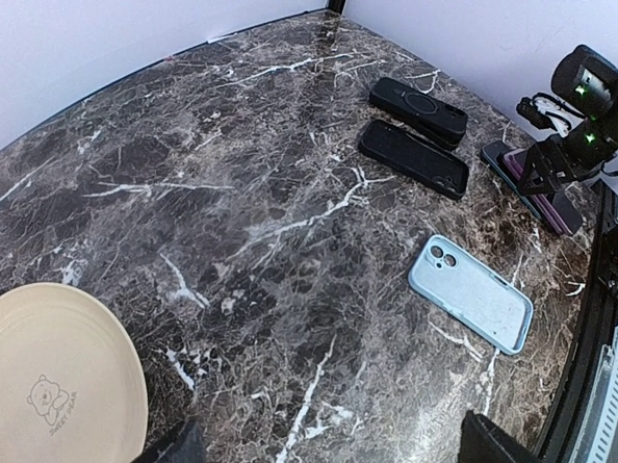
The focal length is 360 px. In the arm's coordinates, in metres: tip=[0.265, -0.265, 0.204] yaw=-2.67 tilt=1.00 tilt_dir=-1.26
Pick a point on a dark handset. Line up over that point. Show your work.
Dark handset: at (411, 156)
Going straight down, the gripper lands at: (274, 448)
Error right in the image ~ 0.157 m
Error up in the image ~ 0.342 m
Image right, in the arm's axes = (cos(yaw), sin(yaw)) = (cos(-2.67), sin(-2.67)) = (-0.891, -0.454)
Image up, in the arm's axes = (-sin(yaw), cos(yaw)) = (0.454, -0.891)
Move = error right * image right + error up * image up = 0.157 * (-0.891, -0.454) + 0.342 * (0.454, -0.891) = (0.015, -0.376) m
Target = tip + move = (0.265, -0.265) + (0.015, -0.376) = (0.280, -0.641) m
Length of the move = sqrt(0.015**2 + (-0.376)**2) = 0.376 m
Already lined up (within 0.02 m)? 0.376 >= 0.02, so no
